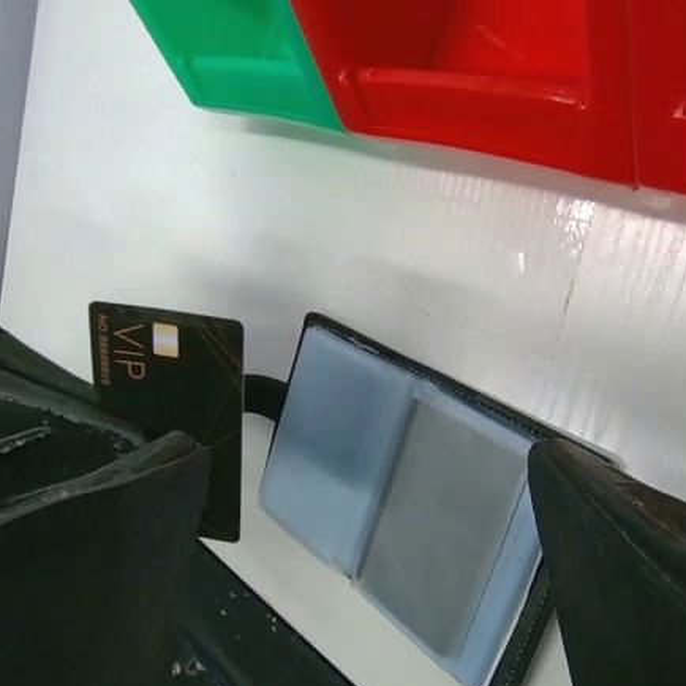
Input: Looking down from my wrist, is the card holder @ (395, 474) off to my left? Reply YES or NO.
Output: NO
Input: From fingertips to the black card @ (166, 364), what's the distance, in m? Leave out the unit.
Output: 0.095
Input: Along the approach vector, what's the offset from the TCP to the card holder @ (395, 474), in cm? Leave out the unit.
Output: 5.2
